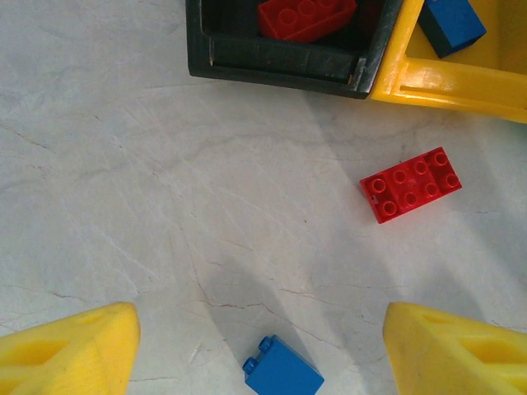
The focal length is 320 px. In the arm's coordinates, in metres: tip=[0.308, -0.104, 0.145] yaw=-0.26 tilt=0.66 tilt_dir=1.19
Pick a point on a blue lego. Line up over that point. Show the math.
Blue lego: at (282, 378)
Going straight down, the gripper lands at: (242, 288)
Offset right in the image ≈ 0.024 m
Offset up in the image ≈ -0.053 m
Image right, in the arm's axes = (cos(yaw), sin(yaw)) = (cos(-0.26), sin(-0.26)) = (0.966, -0.257)
Image up, in the arm's axes = (-sin(yaw), cos(yaw)) = (0.257, 0.966)
Move = offset right × image right + offset up × image up = 0.024 × (0.966, -0.257) + (-0.053) × (0.257, 0.966) = (0.010, -0.057) m
Target = tip + move = (0.308, -0.104) + (0.010, -0.057) = (0.318, -0.161) m
Length of the move = √(0.010² + (-0.057)²) = 0.058 m
Lined up before the move (within 0.02 m)? 0.058 ≥ 0.02, so no
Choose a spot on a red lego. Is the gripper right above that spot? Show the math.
Red lego: at (412, 185)
Going straight down, the gripper lands at: (242, 288)
Offset right in the image ≈ 0.112 m
Offset up in the image ≈ 0.067 m
Image right, in the arm's axes = (cos(yaw), sin(yaw)) = (cos(-0.26), sin(-0.26)) = (0.966, -0.257)
Image up, in the arm's axes = (-sin(yaw), cos(yaw)) = (0.257, 0.966)
Move = offset right × image right + offset up × image up = 0.112 × (0.966, -0.257) + 0.067 × (0.257, 0.966) = (0.125, 0.036) m
Target = tip + move = (0.308, -0.104) + (0.125, 0.036) = (0.433, -0.068) m
Length of the move = √(0.125² + 0.036²) = 0.130 m
Lined up (within 0.02 m)? 0.130 ≥ 0.02, so no
